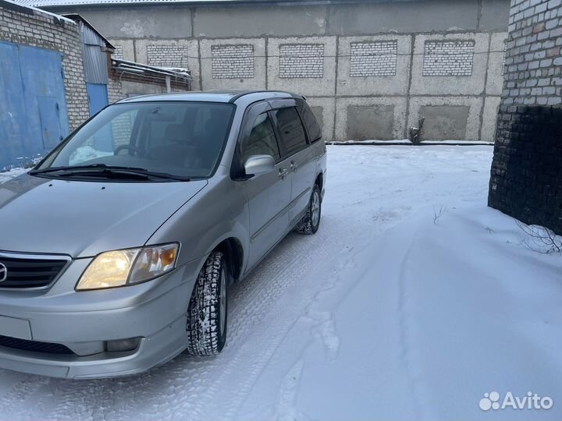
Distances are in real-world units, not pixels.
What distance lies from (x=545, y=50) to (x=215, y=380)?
480 cm

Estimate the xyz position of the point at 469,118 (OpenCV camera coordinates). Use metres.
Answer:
(7.99, -3.92, 17.67)

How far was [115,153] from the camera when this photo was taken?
331cm

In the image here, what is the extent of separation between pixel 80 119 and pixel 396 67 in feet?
41.2

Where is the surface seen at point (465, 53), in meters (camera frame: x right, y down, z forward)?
(7.60, -6.48, 17.17)

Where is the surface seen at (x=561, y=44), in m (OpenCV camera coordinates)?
(2.92, -1.73, 4.33)

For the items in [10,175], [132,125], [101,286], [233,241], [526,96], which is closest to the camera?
[101,286]

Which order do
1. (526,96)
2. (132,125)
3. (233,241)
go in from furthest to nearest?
(526,96) > (132,125) > (233,241)

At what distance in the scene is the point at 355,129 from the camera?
60.3ft

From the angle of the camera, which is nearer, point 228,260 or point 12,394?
point 12,394

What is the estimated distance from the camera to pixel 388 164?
11.2m

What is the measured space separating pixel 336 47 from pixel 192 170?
1650 centimetres

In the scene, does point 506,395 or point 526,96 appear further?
point 526,96

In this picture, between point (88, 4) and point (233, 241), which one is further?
point (88, 4)

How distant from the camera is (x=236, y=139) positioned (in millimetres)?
3182

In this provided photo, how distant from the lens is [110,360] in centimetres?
211

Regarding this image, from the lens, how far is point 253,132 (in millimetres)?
3482

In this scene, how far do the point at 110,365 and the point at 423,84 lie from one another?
18.0m

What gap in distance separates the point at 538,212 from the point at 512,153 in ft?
3.05

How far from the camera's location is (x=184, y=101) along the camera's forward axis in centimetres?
356

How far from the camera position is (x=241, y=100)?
3.58m

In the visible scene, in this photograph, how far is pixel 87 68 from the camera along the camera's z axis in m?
11.7

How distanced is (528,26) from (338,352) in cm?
453
